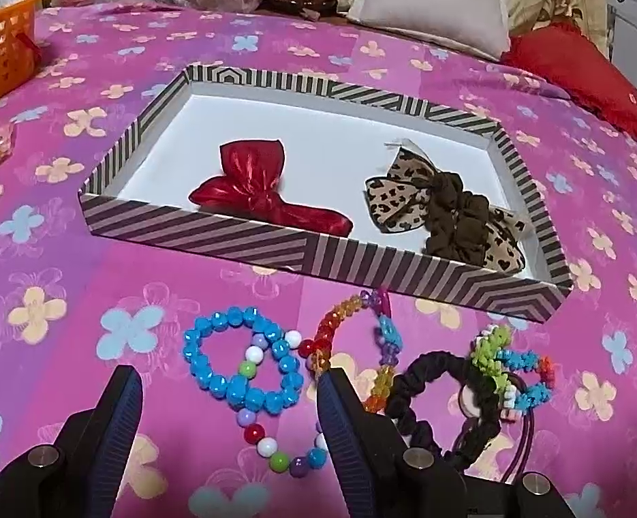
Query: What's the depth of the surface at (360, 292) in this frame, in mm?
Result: It's about 259mm away.
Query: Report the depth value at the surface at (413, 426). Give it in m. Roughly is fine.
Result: The depth is 0.20m.
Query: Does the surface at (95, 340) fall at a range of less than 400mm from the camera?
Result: yes
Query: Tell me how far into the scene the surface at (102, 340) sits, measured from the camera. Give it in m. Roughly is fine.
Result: The surface at (102, 340) sits about 0.20m away.
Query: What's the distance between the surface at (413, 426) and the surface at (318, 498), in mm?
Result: Roughly 59mm in a straight line.
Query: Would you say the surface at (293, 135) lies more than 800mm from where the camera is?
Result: no
